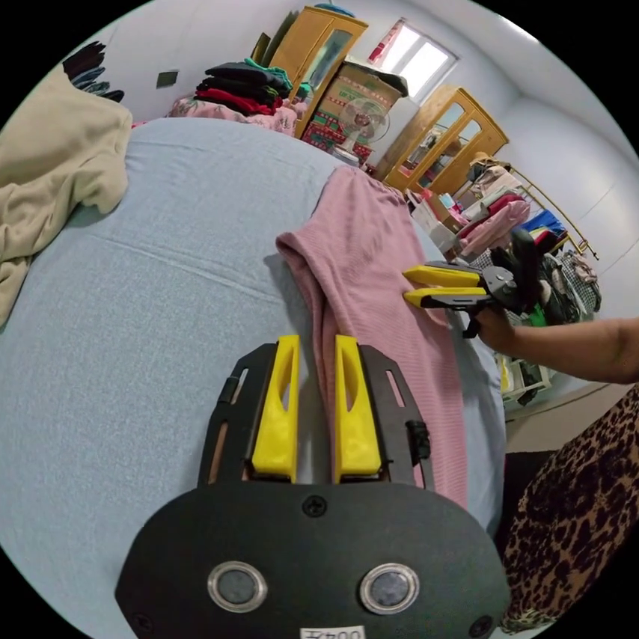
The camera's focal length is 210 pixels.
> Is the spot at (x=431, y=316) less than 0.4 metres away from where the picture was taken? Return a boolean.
true
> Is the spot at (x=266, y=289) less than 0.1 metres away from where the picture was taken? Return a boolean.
false
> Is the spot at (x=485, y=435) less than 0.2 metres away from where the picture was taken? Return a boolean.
false
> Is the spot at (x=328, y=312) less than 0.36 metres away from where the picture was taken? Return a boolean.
true
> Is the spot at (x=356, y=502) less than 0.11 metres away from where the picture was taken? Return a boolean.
true
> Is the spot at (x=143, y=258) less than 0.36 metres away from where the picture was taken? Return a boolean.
true
